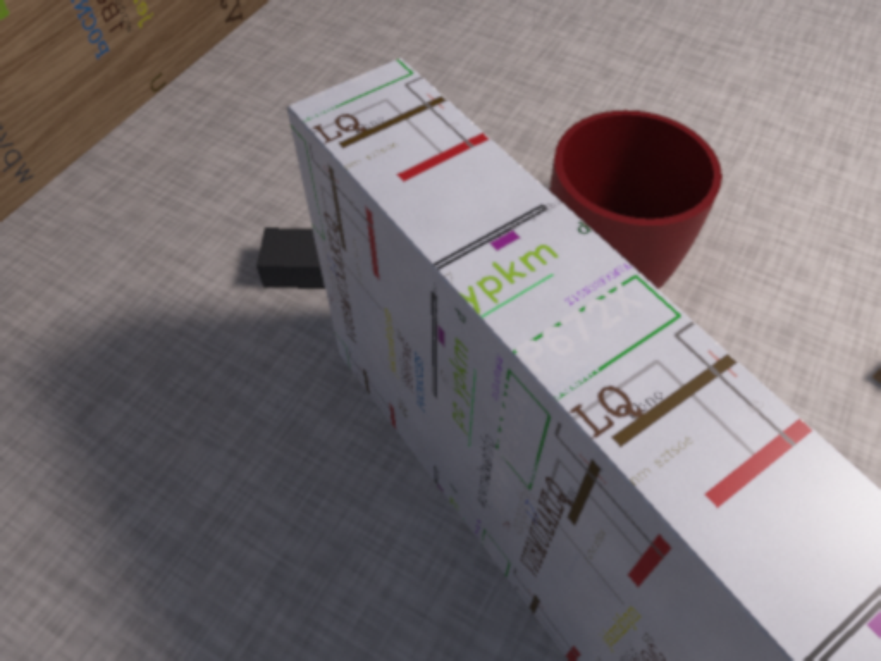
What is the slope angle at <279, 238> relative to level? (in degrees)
0 deg.
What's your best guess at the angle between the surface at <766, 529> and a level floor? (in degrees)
0 deg.
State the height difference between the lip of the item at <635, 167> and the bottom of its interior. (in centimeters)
6.8 centimetres.
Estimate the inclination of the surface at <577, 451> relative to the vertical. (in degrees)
0 deg.
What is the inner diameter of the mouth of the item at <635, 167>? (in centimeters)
7.9 centimetres.
